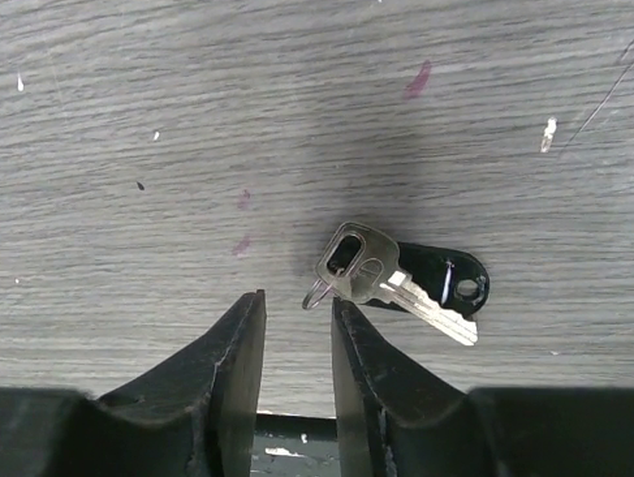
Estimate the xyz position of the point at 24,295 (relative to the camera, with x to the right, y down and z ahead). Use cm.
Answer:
(-11.6, 2.2, 19.7)

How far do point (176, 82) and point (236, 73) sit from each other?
0.063 feet

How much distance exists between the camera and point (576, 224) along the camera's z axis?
135 millimetres

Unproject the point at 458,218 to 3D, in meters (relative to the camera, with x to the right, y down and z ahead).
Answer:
(0.039, -0.006, 0.142)

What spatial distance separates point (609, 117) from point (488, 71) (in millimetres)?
31

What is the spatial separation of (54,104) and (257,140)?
6.9cm

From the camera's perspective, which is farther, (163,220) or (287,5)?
(163,220)

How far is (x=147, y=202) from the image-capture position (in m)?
0.166

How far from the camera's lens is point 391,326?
161mm

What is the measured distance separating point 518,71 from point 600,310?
70mm

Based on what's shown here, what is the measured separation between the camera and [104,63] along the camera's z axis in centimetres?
15.0

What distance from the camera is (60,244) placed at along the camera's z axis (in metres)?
0.182

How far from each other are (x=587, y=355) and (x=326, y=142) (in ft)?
0.320

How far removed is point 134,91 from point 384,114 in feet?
0.246

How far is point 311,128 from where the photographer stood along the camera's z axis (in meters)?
0.143

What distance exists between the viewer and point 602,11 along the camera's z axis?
0.116m

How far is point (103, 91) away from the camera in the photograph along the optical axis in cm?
15.4

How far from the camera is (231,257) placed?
166 mm

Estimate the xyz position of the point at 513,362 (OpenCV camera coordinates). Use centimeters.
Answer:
(6.0, 3.8, 15.5)

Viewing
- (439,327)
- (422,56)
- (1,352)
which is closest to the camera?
(422,56)

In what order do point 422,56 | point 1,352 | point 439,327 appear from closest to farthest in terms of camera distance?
1. point 422,56
2. point 439,327
3. point 1,352

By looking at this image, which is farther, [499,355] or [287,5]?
[499,355]
